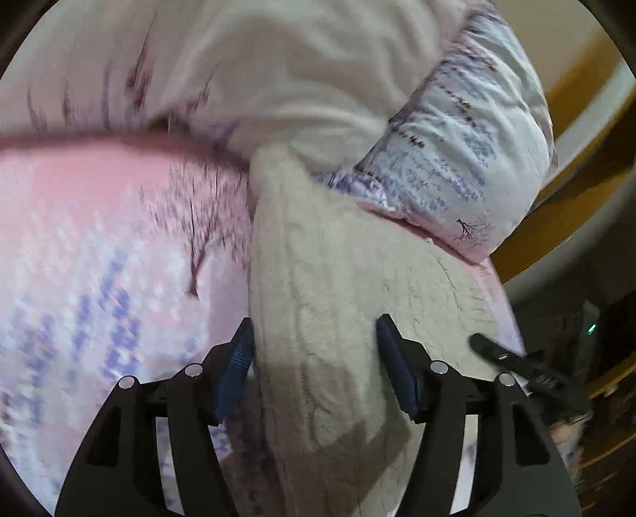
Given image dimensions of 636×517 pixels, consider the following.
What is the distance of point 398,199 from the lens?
0.905 ft

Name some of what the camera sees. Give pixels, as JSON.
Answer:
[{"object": "pink sheet", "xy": [99, 247]}, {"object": "beige cable-knit sweater", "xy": [334, 286]}]

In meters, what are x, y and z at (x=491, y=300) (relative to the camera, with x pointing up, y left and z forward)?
(-0.088, -0.366, 0.418)

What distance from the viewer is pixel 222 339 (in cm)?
11.4

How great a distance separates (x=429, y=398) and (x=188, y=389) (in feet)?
0.252

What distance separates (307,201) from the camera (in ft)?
0.439

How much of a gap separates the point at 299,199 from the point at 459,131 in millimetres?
237

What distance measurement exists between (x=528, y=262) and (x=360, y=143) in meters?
1.687

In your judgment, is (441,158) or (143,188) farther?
(441,158)

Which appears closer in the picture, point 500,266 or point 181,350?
point 181,350

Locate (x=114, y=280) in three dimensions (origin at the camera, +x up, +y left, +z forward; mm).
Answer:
(-12, 110, 99)

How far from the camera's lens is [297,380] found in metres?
0.085

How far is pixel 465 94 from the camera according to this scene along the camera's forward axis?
0.205 metres

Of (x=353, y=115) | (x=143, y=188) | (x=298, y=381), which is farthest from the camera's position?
(x=353, y=115)

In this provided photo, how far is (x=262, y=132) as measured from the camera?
16.5 cm

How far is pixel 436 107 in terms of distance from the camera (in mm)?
222

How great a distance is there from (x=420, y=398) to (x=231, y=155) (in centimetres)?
20.5

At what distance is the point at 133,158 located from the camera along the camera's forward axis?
13.2 cm
